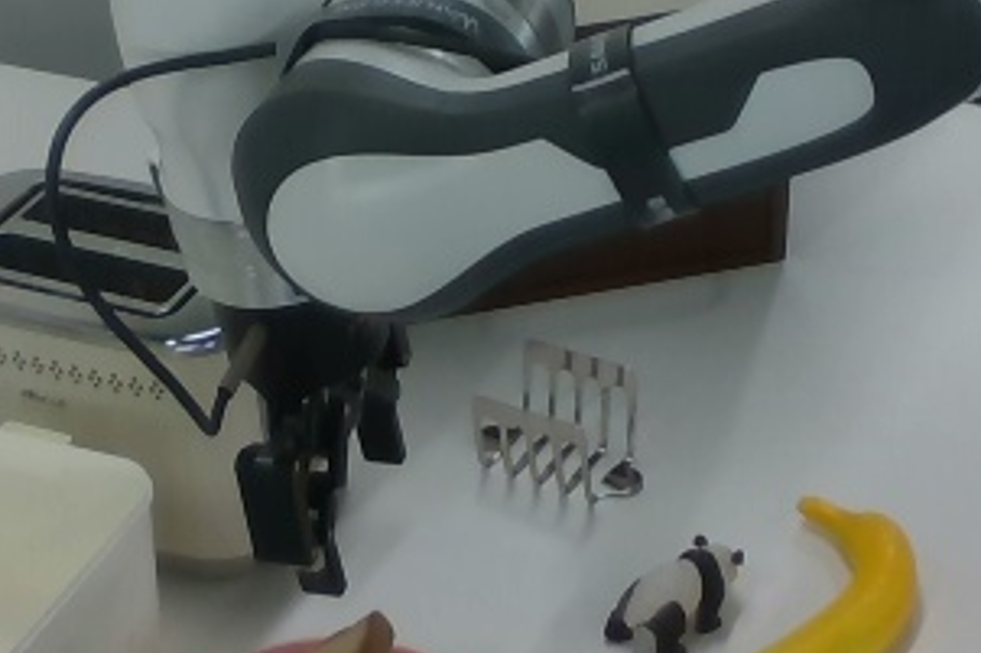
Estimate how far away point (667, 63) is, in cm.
62.4
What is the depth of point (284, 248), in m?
0.68
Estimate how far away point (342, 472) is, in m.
0.89
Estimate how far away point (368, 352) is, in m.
0.86
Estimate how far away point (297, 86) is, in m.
0.69
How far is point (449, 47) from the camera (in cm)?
69.1
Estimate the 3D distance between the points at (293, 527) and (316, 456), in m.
0.04
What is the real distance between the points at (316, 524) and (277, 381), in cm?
7.6
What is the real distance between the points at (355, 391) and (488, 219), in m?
0.27
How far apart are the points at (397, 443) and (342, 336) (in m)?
0.14
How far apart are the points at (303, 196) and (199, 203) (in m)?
0.14
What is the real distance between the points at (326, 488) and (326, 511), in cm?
1.1
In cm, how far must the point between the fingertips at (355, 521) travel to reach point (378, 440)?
4.5
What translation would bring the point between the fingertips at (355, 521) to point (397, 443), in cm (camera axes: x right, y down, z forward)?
2.1, -3.6, 1.8
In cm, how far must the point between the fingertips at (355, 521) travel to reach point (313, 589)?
5.5
